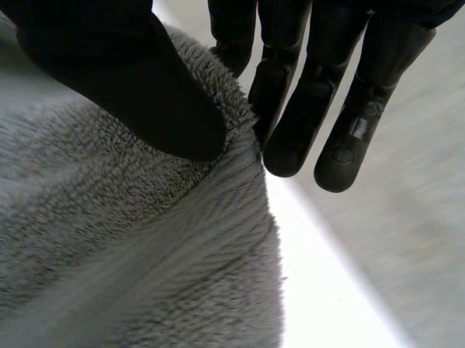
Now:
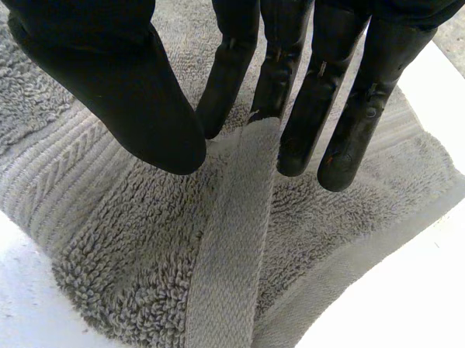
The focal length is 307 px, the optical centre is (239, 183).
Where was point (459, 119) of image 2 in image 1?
[314, 247]
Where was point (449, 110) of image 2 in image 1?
[307, 240]
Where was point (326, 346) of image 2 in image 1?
out of view
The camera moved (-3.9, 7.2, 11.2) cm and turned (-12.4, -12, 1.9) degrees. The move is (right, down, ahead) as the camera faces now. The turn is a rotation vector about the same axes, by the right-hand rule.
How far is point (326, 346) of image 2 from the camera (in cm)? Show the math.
Match in image 1: out of view, so can't triangulate
Depth ~ 14.9 cm
